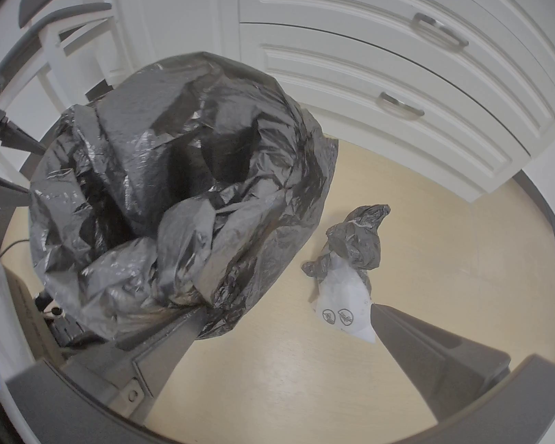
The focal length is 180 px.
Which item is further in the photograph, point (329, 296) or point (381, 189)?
point (381, 189)

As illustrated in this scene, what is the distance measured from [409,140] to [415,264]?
30.4 centimetres

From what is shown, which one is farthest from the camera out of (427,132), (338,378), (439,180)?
(439,180)

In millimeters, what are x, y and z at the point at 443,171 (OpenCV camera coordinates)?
(469, -144, 374)

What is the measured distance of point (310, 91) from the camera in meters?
0.37

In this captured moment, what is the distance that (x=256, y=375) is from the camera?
230 mm

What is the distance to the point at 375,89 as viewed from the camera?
0.974ft

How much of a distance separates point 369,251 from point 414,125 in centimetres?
35.5

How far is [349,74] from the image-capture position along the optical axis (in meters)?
0.30

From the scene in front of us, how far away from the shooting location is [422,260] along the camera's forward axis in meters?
0.32

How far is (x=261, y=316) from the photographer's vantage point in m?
0.27

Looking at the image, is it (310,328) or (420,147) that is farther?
(420,147)

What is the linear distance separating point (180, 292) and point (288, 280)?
0.834ft

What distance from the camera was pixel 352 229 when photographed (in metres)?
0.22

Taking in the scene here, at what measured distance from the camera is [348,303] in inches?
8.50

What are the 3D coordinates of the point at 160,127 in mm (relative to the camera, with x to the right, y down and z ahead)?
(-87, -69, 109)

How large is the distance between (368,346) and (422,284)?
0.18 metres

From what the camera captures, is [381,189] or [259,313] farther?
[381,189]

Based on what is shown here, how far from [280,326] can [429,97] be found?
1.760ft

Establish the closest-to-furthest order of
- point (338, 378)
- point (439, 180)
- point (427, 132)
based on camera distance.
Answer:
point (338, 378) < point (427, 132) < point (439, 180)

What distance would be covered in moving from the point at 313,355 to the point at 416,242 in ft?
1.07

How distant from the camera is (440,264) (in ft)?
1.03

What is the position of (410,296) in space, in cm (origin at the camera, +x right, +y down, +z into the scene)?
(26.5, 15.0, 28.7)
